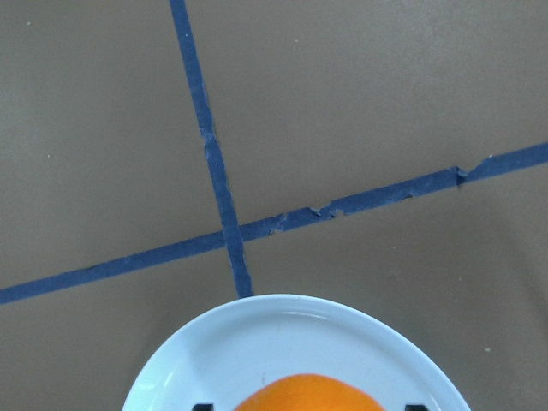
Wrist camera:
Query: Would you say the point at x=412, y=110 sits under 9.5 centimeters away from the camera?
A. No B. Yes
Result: A.
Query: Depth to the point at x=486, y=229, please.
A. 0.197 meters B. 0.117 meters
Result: A.
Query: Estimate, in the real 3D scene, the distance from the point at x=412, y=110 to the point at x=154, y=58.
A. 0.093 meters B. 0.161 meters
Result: B.
